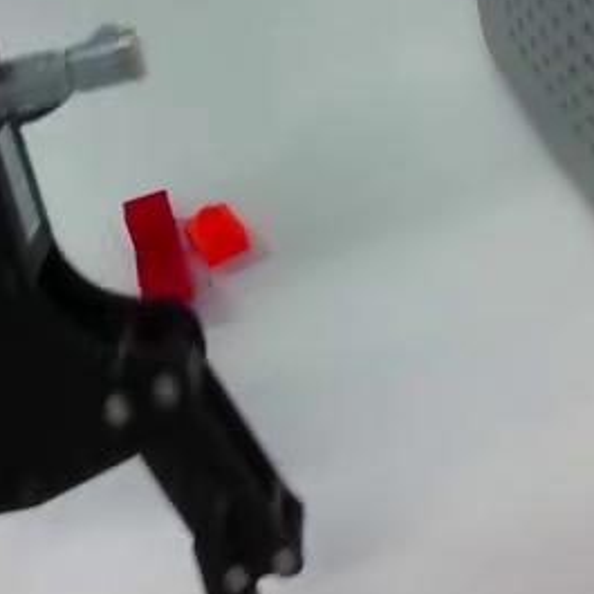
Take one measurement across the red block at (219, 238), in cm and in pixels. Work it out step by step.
Physical span ≈ 1.8 cm
Opposite edges: (202, 209), (232, 259)
Span in the image = √((232 − 202)² + (259 − 209)²) = 58 px
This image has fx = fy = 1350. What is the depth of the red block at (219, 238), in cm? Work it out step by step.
Distance = focal length × physical span ÷ span in the image = 1350 × 1.8 ÷ 58 = 41.9 cm
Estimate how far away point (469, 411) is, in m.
0.359
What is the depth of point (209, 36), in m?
0.524
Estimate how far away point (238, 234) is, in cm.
42.4
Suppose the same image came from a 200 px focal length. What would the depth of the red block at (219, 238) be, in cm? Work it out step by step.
Distance = focal length × physical span ÷ span in the image = 200 × 1.8 ÷ 58 = 6.2 cm
